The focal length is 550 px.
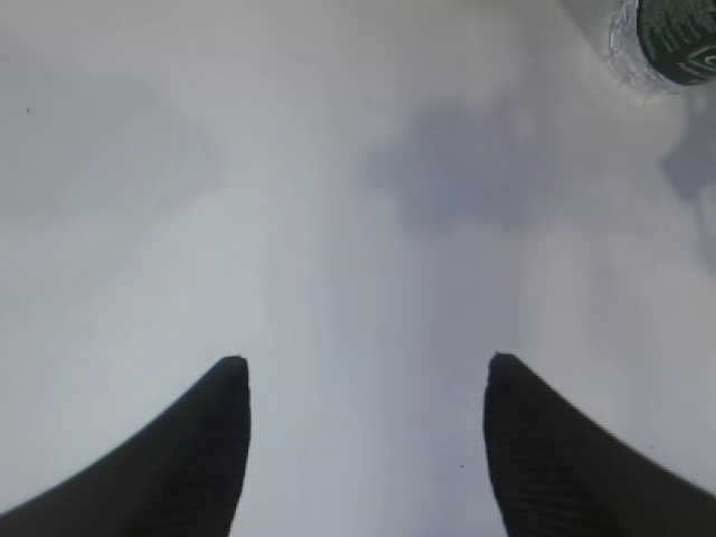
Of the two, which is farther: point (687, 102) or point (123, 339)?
point (687, 102)

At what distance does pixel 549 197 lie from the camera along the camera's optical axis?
278 millimetres

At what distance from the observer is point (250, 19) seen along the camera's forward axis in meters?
0.260

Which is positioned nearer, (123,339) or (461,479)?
(123,339)

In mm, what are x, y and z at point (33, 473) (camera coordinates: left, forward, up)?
(152, 259, -105)

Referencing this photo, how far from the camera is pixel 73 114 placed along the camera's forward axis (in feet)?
0.833

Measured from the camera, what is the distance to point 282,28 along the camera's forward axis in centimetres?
26.1

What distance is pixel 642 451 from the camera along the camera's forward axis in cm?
29.0

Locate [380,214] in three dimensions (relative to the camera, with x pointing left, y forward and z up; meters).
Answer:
(-0.011, 0.270, 0.018)

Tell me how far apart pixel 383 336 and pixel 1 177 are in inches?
7.53

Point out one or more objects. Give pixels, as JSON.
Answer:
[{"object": "water bottle", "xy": [666, 44]}]

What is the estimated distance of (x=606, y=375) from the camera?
0.286 m

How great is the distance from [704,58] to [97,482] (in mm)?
258

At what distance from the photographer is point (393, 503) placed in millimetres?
278

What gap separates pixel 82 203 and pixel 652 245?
28.1 centimetres

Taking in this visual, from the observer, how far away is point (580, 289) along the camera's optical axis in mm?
282

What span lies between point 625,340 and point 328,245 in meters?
0.161
